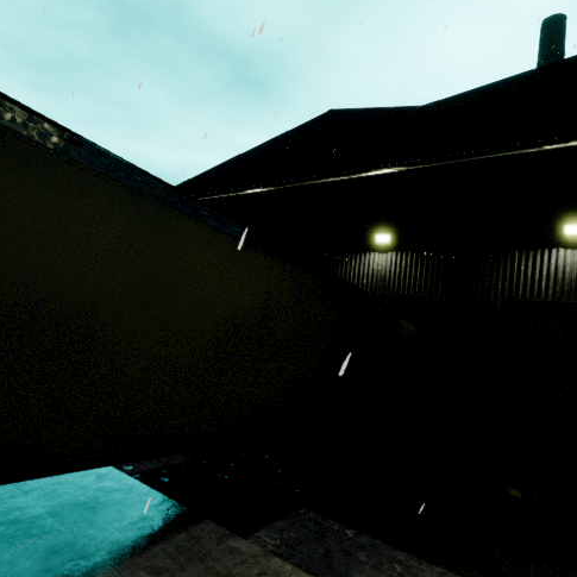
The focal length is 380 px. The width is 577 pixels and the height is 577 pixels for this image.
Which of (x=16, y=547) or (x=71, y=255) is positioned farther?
(x=16, y=547)

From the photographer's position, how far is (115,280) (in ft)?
11.7

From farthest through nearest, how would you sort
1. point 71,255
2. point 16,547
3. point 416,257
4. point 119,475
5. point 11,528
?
point 416,257
point 119,475
point 11,528
point 16,547
point 71,255

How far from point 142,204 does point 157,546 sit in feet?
11.7

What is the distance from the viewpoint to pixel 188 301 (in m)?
4.27

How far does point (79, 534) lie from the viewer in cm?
393

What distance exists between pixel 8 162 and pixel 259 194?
1360 cm

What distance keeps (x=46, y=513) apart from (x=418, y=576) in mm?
4691

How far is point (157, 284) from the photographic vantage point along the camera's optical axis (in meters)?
3.93

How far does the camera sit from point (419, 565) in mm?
5040

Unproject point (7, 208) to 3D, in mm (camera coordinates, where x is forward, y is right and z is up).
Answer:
(2844, -2093, 585)

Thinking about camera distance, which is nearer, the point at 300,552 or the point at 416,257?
the point at 300,552

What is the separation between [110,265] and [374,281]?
10.3 metres

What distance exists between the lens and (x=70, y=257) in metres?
3.22

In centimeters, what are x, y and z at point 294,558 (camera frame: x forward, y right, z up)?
(478, 8, -355)

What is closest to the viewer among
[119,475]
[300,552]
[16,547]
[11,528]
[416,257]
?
[16,547]

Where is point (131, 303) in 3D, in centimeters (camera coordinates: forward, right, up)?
(369, -154, -16)

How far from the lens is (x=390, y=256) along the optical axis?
41.2 feet

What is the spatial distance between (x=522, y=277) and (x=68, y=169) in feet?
35.7

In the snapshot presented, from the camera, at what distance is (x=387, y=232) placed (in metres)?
12.7

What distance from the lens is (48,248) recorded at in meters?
3.07

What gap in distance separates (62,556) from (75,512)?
0.85m

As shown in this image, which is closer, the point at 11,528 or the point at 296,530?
the point at 11,528
